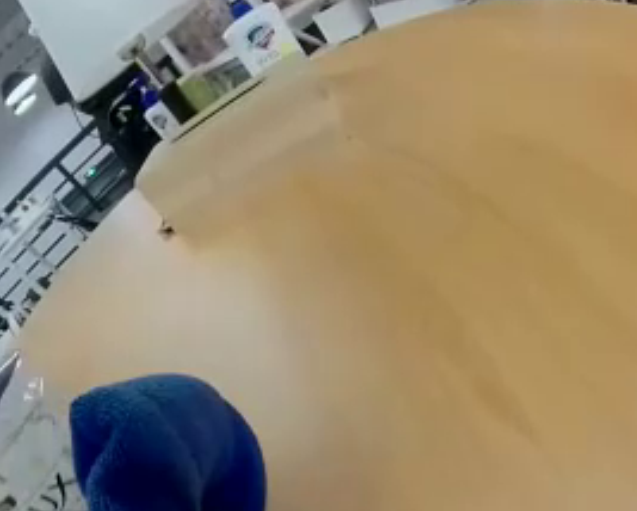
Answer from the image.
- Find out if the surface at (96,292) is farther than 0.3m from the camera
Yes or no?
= yes
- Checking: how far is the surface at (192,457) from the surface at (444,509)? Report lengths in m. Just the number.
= 0.099
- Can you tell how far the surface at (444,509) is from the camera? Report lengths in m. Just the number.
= 0.120
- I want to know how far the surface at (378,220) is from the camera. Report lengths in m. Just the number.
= 0.263
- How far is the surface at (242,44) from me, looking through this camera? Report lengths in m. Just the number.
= 0.522
